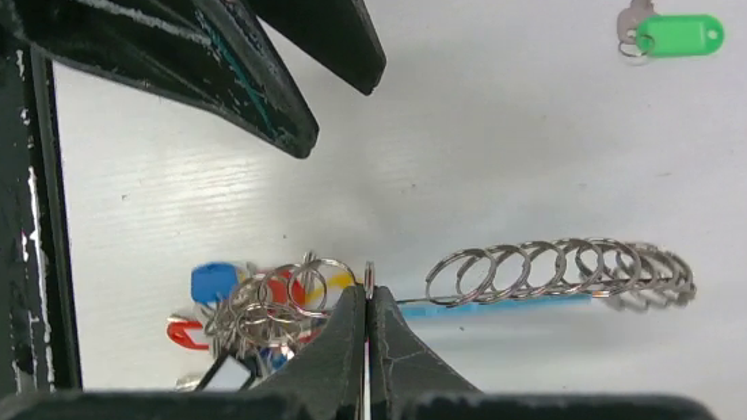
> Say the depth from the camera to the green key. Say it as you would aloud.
two hundred eighty-five millimetres
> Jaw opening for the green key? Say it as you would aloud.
twenty-two millimetres
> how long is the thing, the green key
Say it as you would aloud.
forty-eight millimetres
